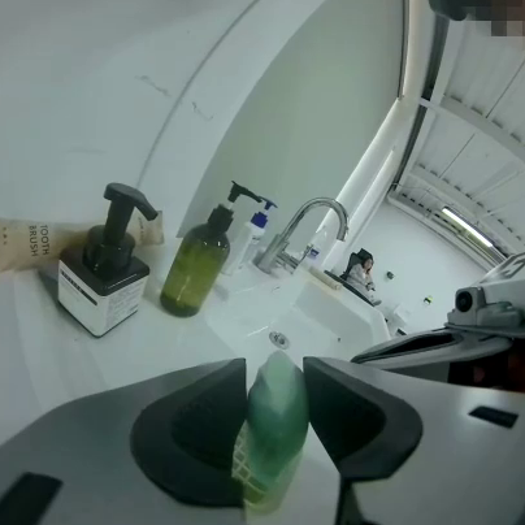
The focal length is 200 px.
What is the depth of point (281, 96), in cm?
36.2
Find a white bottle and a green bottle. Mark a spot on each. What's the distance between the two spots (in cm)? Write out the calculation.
White bottle: pixel (246, 243), depth ~ 36.4 cm
Green bottle: pixel (205, 246), depth ~ 21.3 cm
Offset in the image plane ~ 2.8 cm
Depth offset = 36.4 - 21.3 = 15.1 cm
Straight-line distance = sqrt(offset in the image plane**2 + depth offset**2) = sqrt(2.8**2 + 15.1**2) = 15.4 cm
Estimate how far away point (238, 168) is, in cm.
40.1
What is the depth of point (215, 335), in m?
0.252
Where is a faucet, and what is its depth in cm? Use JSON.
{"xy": [274, 255], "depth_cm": 52.2}
